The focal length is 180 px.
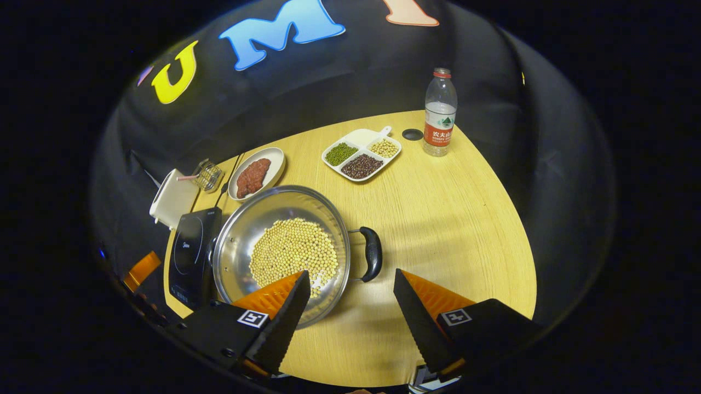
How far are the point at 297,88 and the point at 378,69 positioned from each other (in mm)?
252

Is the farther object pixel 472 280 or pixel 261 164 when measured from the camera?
pixel 261 164

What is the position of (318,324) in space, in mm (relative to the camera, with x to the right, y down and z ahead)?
(-52, 219, 207)

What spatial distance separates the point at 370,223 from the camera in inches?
11.58

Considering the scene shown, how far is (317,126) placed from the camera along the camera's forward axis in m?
0.541

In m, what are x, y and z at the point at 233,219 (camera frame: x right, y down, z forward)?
(-0.235, 0.041, 0.291)

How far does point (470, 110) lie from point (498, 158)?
13.76 inches

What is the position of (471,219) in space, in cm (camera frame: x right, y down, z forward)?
(20.0, 3.5, 24.5)

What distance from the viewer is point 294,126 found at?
528 millimetres

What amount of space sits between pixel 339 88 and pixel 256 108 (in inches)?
11.32

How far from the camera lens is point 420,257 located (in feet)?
0.780

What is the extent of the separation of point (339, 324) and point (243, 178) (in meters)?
0.476

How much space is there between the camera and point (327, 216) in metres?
0.275

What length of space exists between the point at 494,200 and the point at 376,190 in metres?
0.235

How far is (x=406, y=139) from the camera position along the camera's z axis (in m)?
0.400

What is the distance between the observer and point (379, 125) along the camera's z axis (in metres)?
0.467

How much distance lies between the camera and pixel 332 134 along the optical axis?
19.53 inches

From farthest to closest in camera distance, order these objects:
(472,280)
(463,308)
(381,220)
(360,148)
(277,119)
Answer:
(277,119) > (360,148) > (381,220) > (472,280) > (463,308)

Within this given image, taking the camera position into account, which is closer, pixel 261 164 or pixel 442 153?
pixel 442 153

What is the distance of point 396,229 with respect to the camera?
27.6cm

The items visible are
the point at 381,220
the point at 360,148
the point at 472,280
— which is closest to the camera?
the point at 472,280

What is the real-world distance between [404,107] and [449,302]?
23.68 inches
